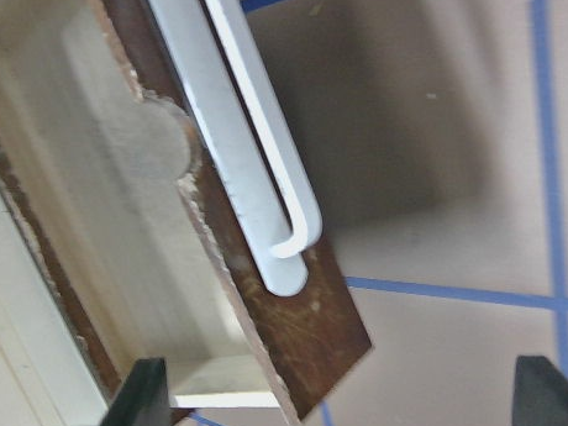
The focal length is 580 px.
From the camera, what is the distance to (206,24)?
10.50 inches

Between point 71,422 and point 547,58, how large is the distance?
39.3 centimetres

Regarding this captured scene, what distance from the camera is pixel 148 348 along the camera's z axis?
0.423 metres

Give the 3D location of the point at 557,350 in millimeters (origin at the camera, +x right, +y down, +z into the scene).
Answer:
(185, 93, 385)

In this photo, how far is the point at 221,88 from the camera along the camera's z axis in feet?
0.875

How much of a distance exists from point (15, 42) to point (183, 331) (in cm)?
22.9

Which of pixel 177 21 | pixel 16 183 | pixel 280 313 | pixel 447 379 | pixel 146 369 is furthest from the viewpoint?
pixel 447 379

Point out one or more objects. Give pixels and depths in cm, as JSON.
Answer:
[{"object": "handle", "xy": [243, 146], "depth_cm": 26.9}]

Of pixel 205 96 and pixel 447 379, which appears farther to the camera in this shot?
pixel 447 379

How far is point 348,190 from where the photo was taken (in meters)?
0.452

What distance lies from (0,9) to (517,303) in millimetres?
400

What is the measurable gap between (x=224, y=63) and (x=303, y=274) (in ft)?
0.356

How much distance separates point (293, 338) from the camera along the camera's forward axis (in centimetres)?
28.4

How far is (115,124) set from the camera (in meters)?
0.371

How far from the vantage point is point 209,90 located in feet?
0.865

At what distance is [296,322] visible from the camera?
288 mm

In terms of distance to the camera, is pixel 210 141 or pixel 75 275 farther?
pixel 75 275

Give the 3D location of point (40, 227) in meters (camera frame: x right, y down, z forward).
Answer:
(-0.159, 0.010, 0.381)
